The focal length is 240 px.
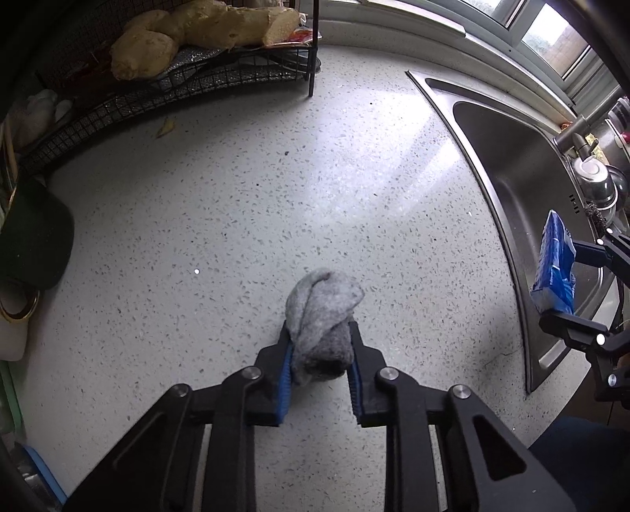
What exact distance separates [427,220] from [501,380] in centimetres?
15.7

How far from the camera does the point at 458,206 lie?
18.4 centimetres

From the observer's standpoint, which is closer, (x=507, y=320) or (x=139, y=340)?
(x=139, y=340)

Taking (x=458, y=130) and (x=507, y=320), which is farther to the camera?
(x=458, y=130)

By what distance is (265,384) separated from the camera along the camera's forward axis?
0.076 metres

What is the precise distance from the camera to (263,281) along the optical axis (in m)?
0.147

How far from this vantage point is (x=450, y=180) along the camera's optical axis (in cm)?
19.1

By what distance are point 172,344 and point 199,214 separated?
0.296 ft

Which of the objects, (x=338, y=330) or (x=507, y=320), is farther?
(x=507, y=320)

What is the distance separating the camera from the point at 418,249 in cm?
16.6

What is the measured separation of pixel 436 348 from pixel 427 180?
0.138m

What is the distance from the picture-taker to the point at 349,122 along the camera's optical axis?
0.632 feet

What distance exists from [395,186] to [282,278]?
0.376ft

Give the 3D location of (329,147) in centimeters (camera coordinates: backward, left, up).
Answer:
(-18.1, -0.9, 9.6)

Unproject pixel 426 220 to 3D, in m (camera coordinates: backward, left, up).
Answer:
(-0.174, -0.085, 0.035)

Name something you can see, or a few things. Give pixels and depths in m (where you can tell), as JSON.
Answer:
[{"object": "sink", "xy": [508, 157], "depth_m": 0.397}, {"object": "grey cloth wad", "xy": [323, 315], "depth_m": 0.094}, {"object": "speckled countertop", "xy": [236, 205], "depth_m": 0.158}, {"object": "pack", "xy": [555, 264]}]

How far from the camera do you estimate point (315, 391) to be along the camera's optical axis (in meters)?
0.133

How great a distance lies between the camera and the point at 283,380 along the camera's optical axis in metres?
0.079
